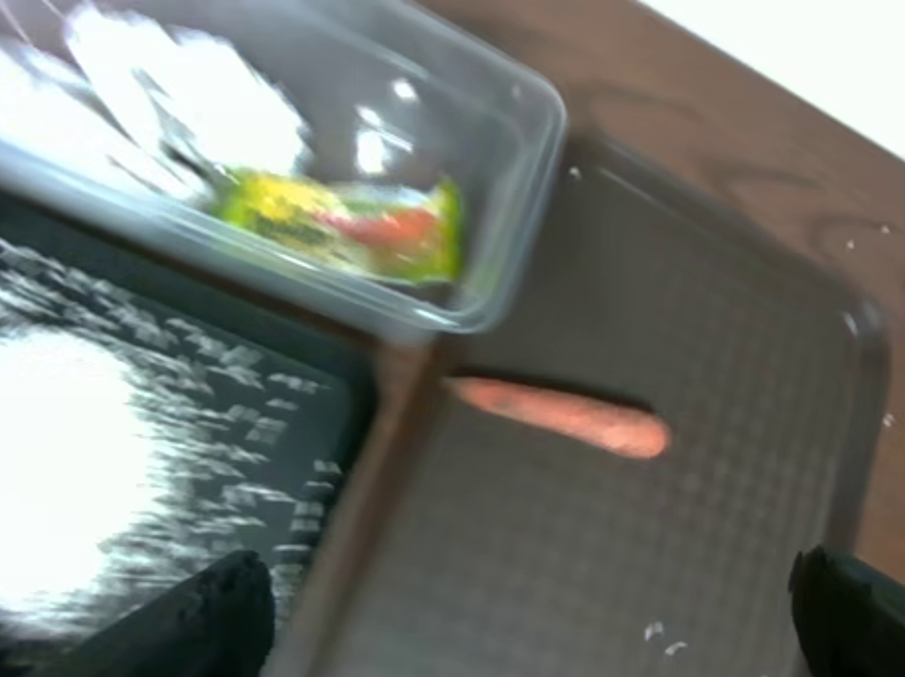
Query: Gripper needs to go left or right to reach the brown tray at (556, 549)?
A: left
B: right
Result: B: right
Query: Relative to my fingertips, how far to the side is the carrot at (623, 431)?
A: right 5.6 centimetres
B: left 5.6 centimetres
Result: A: right 5.6 centimetres
Query: If the end effector travels 20 centimetres straight along where it's pointed, does it stop short of the carrot at (623, 431)?
A: No
B: Yes
Result: B: Yes
